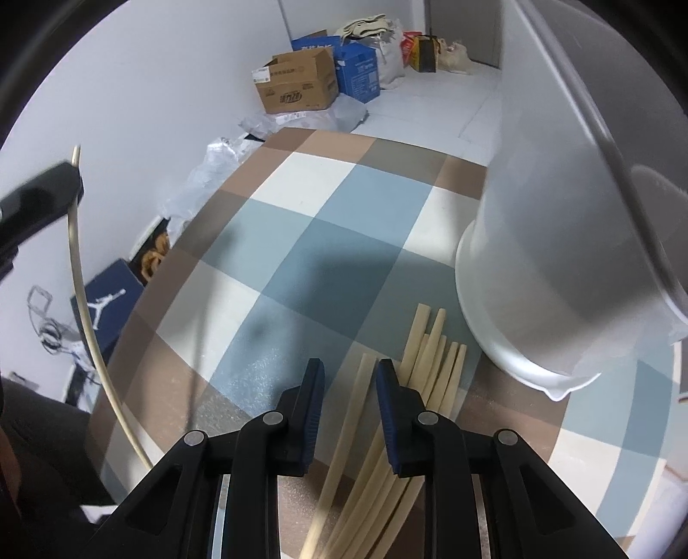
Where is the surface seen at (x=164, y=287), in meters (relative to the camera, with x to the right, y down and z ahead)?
(-0.135, -0.008, 0.156)

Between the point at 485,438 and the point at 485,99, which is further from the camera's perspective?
the point at 485,99

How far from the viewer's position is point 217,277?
0.153m

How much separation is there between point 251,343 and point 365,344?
60 millimetres

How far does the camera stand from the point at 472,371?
0.112 metres

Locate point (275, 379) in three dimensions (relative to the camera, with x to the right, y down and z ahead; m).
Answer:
(-0.038, 0.040, 0.124)

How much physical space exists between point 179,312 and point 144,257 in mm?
769

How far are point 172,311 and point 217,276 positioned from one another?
41 mm

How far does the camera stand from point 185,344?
136mm

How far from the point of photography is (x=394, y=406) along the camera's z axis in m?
0.085

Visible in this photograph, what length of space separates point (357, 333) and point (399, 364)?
0.084 feet

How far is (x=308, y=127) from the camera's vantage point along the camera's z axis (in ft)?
2.430

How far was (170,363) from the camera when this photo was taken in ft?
0.433

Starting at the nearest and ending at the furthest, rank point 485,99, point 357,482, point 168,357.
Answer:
1. point 357,482
2. point 168,357
3. point 485,99

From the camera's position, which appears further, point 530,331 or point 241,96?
point 241,96

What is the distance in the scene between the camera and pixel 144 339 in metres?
0.141

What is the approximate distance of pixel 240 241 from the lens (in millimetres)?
162
